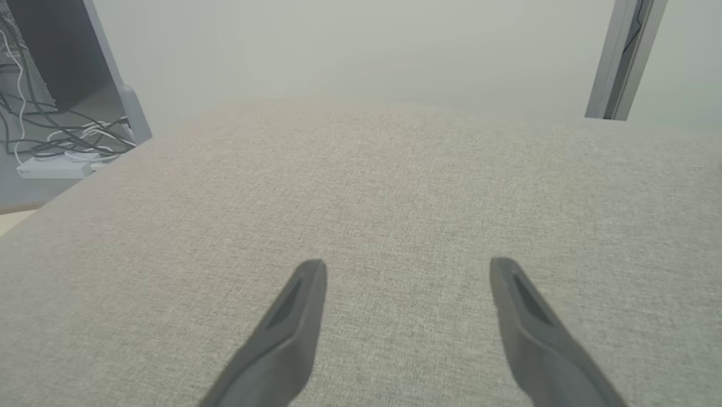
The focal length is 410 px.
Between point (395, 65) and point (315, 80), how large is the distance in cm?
16.0

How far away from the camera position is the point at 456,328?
0.620 feet

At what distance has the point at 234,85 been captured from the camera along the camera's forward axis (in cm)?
88.7

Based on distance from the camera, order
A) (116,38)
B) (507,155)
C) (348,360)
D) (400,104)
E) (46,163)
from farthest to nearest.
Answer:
(46,163)
(116,38)
(400,104)
(507,155)
(348,360)

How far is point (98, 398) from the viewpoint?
18.7 cm

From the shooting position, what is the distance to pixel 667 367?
0.160m

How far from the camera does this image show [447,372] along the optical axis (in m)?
0.172

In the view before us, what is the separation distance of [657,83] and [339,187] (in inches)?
23.94

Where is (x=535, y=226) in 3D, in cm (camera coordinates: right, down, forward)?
(10.8, 1.4, 24.4)

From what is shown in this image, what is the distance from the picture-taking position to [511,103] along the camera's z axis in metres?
0.702

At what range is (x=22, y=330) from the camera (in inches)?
9.00

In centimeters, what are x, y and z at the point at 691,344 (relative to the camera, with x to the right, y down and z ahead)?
(15.4, 6.5, 16.6)

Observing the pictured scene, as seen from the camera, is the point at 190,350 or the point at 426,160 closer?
the point at 190,350

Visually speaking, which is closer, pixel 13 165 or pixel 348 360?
pixel 348 360

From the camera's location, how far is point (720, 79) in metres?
0.573

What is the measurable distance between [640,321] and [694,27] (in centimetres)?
60.9

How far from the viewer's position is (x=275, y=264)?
9.46 inches

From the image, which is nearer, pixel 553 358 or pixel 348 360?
pixel 553 358

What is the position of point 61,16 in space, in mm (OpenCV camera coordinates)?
(-957, -599, 1462)

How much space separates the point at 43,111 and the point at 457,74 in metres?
1.391

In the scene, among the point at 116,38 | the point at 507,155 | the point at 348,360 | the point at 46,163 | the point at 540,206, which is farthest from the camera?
the point at 46,163

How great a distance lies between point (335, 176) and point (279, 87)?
59.0 centimetres

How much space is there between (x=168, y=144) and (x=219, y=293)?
0.241 metres
